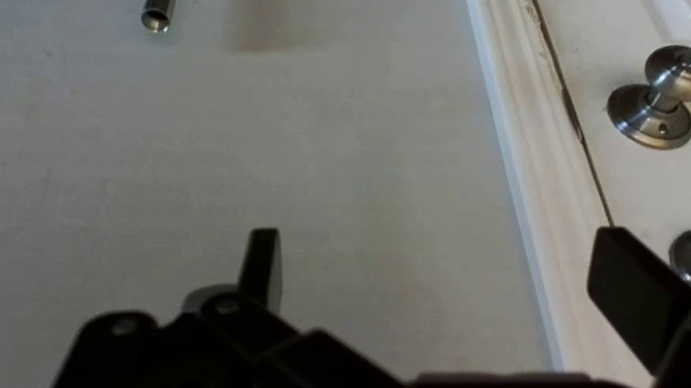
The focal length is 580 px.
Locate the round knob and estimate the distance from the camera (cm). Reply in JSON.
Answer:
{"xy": [681, 75], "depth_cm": 42.9}

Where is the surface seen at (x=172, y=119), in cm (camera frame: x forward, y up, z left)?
(42.3, 5.5, 12.7)

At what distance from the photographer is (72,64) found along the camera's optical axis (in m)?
0.443

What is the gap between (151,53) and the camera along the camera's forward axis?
1.499 feet

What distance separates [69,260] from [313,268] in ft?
0.502

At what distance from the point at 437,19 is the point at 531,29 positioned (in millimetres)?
82

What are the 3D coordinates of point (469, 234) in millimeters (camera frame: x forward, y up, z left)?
(394, -28, -84)

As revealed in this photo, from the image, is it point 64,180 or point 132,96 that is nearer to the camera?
point 64,180

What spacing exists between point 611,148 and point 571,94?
0.193ft

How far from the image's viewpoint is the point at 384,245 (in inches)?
15.09

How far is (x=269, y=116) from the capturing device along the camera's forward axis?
0.433 metres

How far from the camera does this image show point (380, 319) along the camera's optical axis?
0.355 metres

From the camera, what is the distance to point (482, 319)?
0.361 meters

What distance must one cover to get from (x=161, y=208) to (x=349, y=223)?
126 mm

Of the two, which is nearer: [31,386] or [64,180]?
[31,386]

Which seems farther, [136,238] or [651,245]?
[651,245]

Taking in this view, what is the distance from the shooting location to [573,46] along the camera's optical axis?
0.518 metres

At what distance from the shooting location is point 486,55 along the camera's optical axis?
19.08 inches
